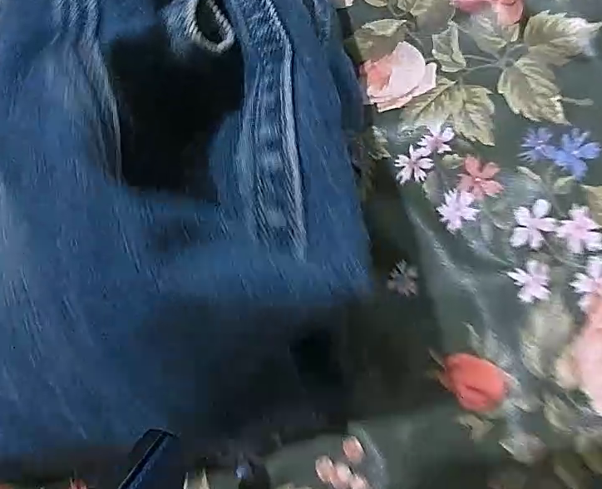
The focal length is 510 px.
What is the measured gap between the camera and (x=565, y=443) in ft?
0.390

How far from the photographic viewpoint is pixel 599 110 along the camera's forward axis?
14.6 centimetres

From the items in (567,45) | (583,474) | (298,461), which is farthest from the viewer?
(567,45)

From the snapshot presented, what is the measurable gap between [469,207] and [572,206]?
0.110 ft

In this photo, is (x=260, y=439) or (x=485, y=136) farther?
(x=485, y=136)

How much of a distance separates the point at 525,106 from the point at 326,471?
0.137m

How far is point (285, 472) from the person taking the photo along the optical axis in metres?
0.136

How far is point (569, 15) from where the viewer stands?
15.7 centimetres

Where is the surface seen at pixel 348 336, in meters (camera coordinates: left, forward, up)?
(-0.014, 0.154, -0.028)

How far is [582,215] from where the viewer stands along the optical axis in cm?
13.9

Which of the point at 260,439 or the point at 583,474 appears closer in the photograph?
the point at 583,474

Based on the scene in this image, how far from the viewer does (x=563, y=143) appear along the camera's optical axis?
15.0 centimetres

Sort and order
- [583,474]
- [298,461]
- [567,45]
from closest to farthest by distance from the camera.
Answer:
[583,474] → [298,461] → [567,45]

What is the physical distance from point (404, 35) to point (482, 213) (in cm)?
8.8

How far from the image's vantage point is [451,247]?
0.517ft

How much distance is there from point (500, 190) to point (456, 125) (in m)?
0.031

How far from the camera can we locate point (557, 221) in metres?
0.143

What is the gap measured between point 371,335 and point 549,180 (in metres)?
0.076

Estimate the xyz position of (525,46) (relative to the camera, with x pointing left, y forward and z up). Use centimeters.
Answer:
(-8.0, 16.8, 7.6)

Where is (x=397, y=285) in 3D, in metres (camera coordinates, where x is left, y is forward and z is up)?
(-0.031, 0.160, -0.013)

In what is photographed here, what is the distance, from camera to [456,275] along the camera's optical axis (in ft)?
0.502

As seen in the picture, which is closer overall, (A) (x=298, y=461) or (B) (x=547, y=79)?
(A) (x=298, y=461)

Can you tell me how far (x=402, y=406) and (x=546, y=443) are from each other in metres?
0.043
